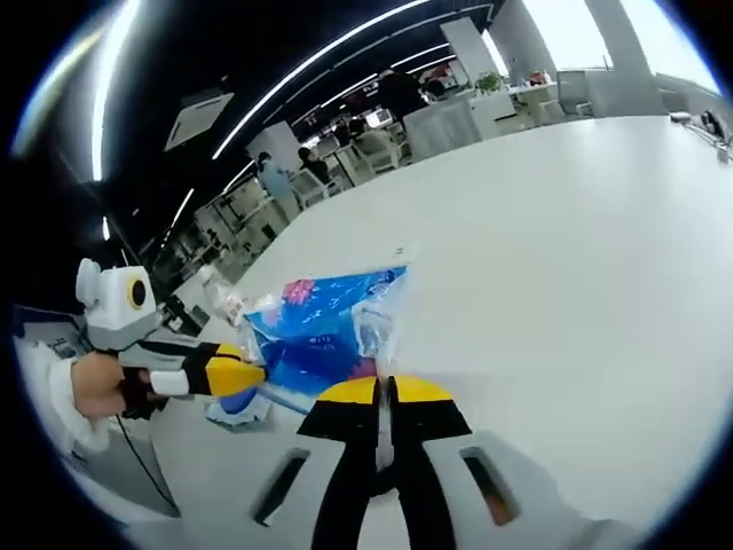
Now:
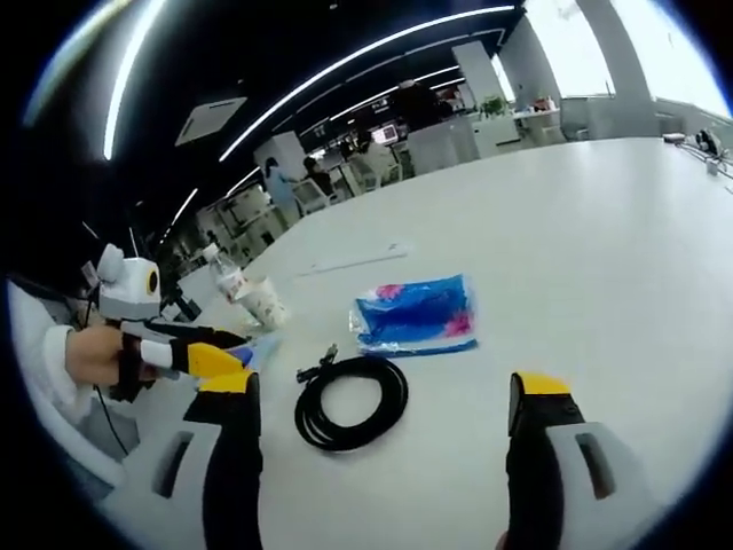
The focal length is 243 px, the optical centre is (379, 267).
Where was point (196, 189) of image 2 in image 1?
[192, 189]
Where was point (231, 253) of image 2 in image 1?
[233, 250]
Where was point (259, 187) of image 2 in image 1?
[255, 180]
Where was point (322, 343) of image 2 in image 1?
hidden
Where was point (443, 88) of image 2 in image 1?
[434, 66]
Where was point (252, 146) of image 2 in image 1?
[244, 140]
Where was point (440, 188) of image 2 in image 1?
[442, 176]
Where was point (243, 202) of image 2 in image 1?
[240, 197]
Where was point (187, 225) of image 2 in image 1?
[186, 225]
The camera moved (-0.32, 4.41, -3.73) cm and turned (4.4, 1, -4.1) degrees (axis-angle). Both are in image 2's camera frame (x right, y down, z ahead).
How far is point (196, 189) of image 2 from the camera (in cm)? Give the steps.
Match in image 1: (192, 189)
Lens distortion: too large to triangulate
Depth by eye ≈ 402.2 cm
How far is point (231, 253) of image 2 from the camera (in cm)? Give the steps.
Match in image 1: (233, 250)
Lens distortion: too large to triangulate
Depth by eye ≈ 459.8 cm
